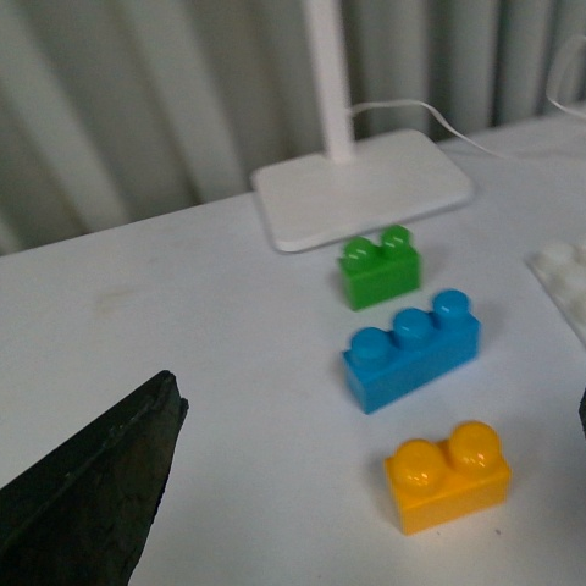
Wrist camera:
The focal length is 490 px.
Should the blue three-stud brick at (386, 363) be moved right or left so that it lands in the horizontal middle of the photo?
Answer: left
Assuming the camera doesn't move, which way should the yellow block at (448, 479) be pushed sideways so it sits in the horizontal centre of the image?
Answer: left
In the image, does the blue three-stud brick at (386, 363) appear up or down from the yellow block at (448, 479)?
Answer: up
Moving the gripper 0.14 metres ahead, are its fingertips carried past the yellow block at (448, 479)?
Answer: yes
